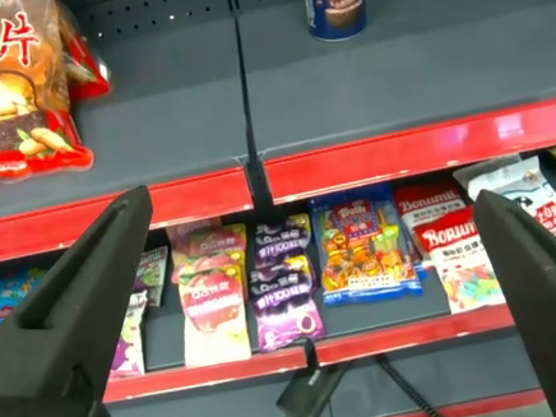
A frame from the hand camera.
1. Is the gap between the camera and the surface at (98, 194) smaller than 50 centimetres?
Yes.
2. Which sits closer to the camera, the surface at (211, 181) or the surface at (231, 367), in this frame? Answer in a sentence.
Of the surface at (211, 181) and the surface at (231, 367), the shallower in depth is the surface at (211, 181).
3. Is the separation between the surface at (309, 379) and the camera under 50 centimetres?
No.
